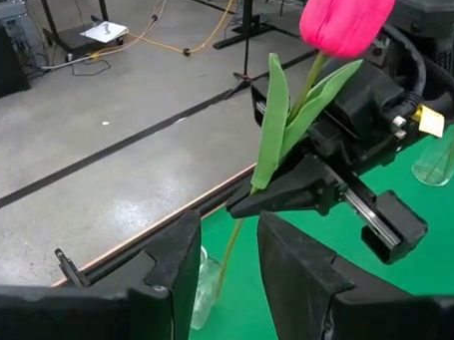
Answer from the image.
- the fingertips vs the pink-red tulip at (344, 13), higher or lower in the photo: Lower
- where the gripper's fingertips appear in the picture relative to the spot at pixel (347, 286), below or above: Above
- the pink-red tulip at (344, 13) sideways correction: Right 6.0 cm
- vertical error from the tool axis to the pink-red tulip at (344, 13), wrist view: Up 7.4 cm
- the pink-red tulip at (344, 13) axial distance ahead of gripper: 7.4 cm
